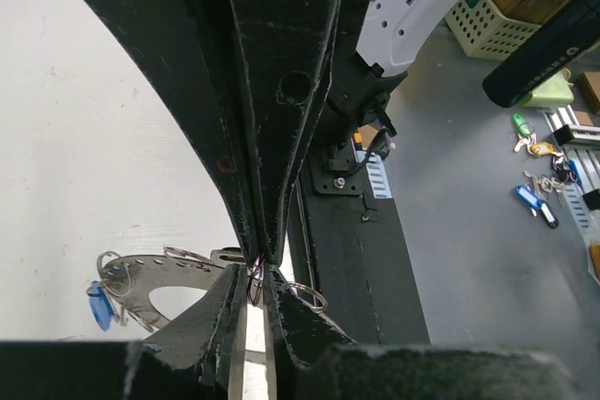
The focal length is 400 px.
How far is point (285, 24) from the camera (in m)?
0.08
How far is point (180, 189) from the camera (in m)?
0.45
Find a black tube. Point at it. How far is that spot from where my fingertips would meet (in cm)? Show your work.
Where the fingertips would meet: pixel (254, 274), depth ~ 14.9 cm
Black tube: pixel (584, 20), depth ~ 54.5 cm
Forward = object depth - fingertip depth = 54.5 - 14.9 = 39.6 cm
Right of the fingertips ~ 45.3 cm
Down from the fingertips ~ -30.0 cm
Distance = sqrt(forward**2 + right**2 + down**2) = sqrt(39.6**2 + 45.3**2 + (-30.0)**2) = 67.2 cm
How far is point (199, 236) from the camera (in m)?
0.43
